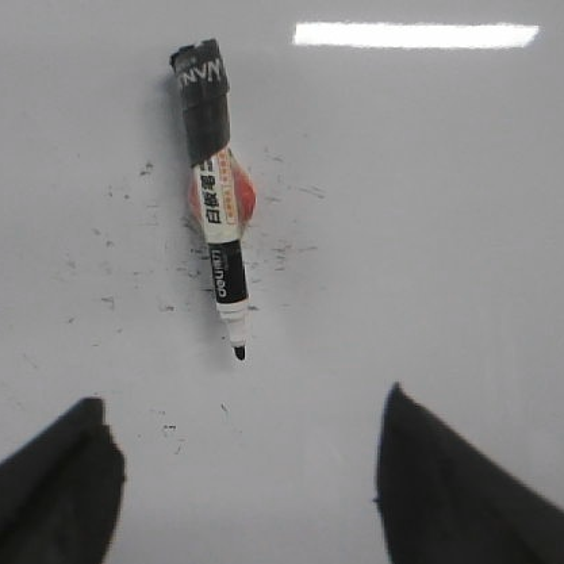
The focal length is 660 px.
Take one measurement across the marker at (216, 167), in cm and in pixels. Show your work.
Physical span ≈ 13.7 cm
Edges: (194, 46), (247, 338)
Span in the image = √((247 - 194)² + (338 - 46)²) = 297 px
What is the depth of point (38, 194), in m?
0.301
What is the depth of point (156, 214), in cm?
30.5
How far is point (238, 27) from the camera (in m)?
0.278
